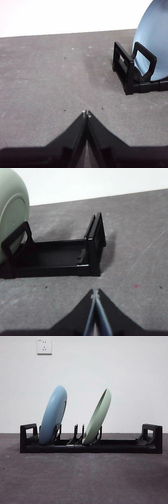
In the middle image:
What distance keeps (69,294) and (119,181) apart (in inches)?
21.73

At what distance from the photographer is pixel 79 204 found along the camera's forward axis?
72.3 cm

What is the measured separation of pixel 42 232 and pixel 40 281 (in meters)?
0.238

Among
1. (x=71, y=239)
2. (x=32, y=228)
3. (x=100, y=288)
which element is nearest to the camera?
(x=100, y=288)

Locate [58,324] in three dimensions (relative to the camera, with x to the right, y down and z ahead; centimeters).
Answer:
(-1.1, 3.3, 8.5)

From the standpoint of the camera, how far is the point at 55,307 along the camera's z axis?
29.6 cm

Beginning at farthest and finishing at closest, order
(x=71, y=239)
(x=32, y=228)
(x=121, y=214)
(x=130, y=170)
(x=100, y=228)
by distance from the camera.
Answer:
(x=130, y=170), (x=32, y=228), (x=121, y=214), (x=71, y=239), (x=100, y=228)

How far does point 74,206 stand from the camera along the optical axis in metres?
0.710

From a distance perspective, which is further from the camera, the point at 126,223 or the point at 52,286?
the point at 126,223

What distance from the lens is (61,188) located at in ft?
2.538

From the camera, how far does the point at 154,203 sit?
1.917 feet

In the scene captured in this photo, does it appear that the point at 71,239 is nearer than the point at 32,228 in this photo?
Yes

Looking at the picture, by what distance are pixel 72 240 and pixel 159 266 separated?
0.203m

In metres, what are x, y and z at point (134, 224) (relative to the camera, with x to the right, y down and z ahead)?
(0.133, -0.073, 0.490)

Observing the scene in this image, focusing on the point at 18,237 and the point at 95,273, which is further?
the point at 18,237

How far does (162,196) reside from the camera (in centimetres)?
62.6

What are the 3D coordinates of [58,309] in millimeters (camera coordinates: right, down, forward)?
(-39, 89, 290)

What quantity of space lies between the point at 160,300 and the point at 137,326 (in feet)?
0.676

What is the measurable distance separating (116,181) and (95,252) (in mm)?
499

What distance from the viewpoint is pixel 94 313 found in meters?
0.109

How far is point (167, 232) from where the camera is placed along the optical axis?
41.9cm

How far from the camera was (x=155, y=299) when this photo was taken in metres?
0.267

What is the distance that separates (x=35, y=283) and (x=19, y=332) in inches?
12.32
